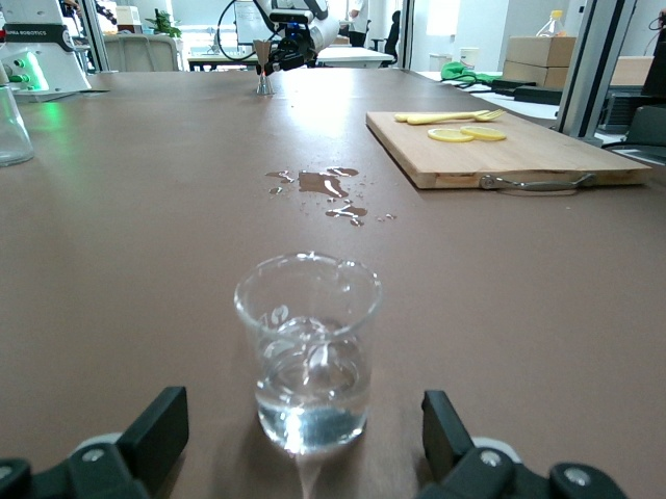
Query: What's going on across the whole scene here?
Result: A gripper is positioned around a clear glass partly filled with clear liquid on a large brown table. Behind it are a small puddle and a wooden board holding yellow slices and a pale yellow utensil. Farther back there is robotic equipment, cardboard boxes and what looks like a bright office or lab.
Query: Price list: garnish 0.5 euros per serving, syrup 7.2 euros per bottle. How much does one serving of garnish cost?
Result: One serving of garnish costs 0.5 euros.
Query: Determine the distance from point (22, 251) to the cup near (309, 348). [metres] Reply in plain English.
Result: The cup near (309, 348) lies at a distance from point (22, 251) of about 0.231 m.
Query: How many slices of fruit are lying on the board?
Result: Two slices
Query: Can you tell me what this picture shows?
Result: A clear glass with some clear liquid in it stands on a brown table between two black gripper fingers, with a wooden board and spilled liquid behind it.
